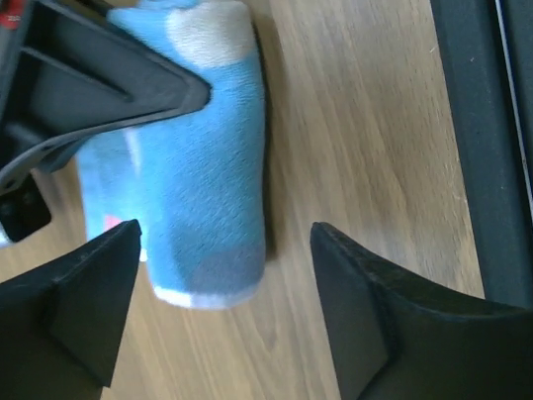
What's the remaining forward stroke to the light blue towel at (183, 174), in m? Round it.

0.03 m

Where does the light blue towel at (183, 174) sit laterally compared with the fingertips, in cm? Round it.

left: 2 cm

